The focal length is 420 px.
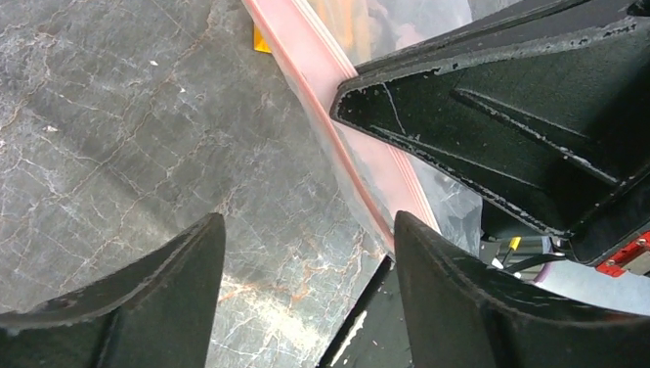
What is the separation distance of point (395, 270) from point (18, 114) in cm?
27.3

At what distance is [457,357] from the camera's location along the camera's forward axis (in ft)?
0.287

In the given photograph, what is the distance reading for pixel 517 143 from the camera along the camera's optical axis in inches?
4.88

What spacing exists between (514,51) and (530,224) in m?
0.053

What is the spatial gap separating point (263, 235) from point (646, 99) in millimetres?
224

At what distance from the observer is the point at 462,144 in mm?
128

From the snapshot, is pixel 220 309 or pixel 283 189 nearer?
pixel 220 309

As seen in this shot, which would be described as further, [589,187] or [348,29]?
[348,29]

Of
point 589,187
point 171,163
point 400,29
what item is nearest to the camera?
point 589,187

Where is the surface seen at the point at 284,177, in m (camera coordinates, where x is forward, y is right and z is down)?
(0.301, -0.029, -0.005)

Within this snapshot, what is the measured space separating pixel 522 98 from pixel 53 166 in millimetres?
235

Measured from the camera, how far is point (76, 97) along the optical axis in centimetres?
24.0

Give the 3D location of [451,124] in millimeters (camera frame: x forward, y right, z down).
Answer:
(124, 37, -17)

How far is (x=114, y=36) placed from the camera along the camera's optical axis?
0.837 feet

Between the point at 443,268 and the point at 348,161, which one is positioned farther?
the point at 348,161

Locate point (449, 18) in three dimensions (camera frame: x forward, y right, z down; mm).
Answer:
(412, 122, -163)

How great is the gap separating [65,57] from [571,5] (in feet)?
0.833

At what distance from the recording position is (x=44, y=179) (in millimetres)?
227

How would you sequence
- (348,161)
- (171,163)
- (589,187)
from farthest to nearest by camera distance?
1. (171,163)
2. (348,161)
3. (589,187)

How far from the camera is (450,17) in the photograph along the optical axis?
16.27 inches

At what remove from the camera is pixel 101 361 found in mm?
63

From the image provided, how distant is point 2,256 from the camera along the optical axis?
0.213m

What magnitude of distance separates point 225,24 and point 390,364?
27.7cm
